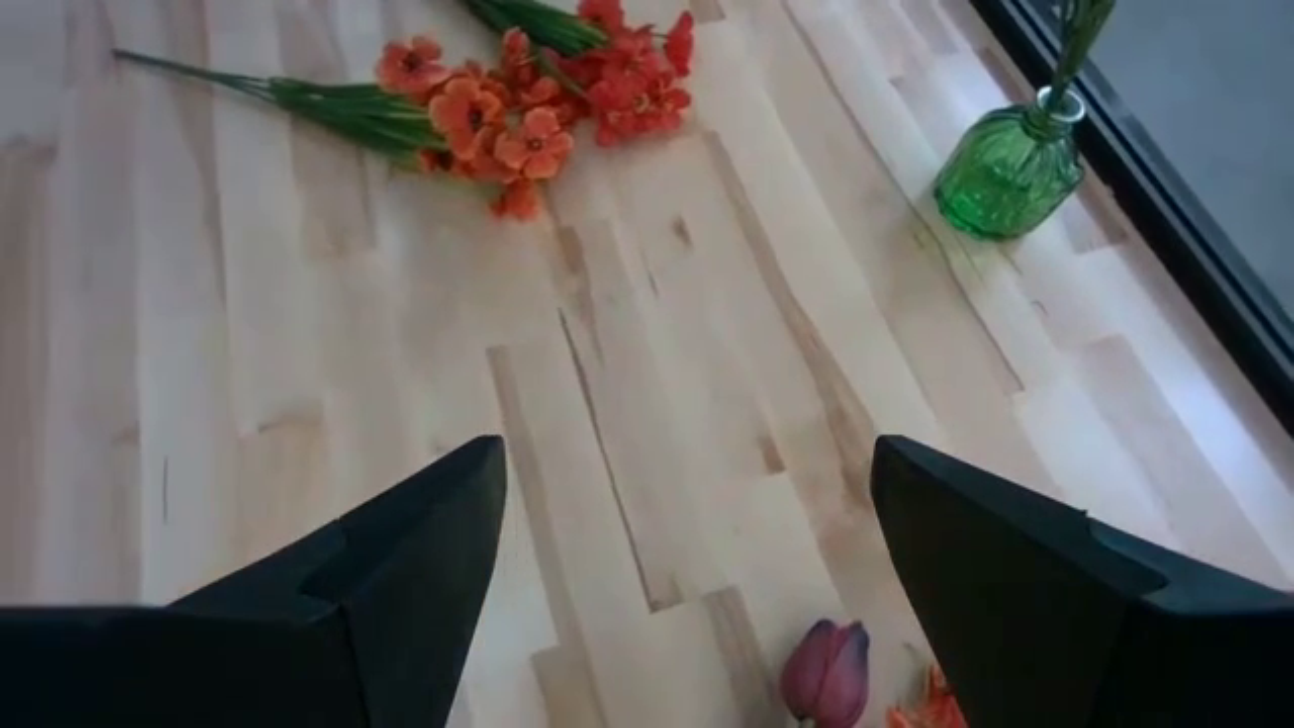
Would a computed width ratio of the green vase over the orange flower located at (x=532, y=150) above one be a mistake?
a: yes
b: no
b: no

If I want to set a napkin beside the green vase on the side facing the red flower located at (x=680, y=33), which side of the green vase is that in the image, right or left?
a: right
b: left
b: left

Turned a quarter turn clockwise, would the green vase sit above the red flower located at (x=680, y=33) in the picture?
a: yes
b: no
b: no

Claim one says the orange flower located at (x=532, y=150) is the smaller object; claim two says the green vase is the smaller object. Which is wrong, claim one or claim two?
a: claim two
b: claim one
a: claim two

If the orange flower located at (x=532, y=150) were pushed straight toward the bloom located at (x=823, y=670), which way would it move from the camera's view, left or right?
a: left
b: right
b: right

If the robot clears objects from right to left in the image, which does it pick first, the orange flower located at (x=532, y=150) or the bloom?
a: the orange flower
b: the bloom
b: the bloom

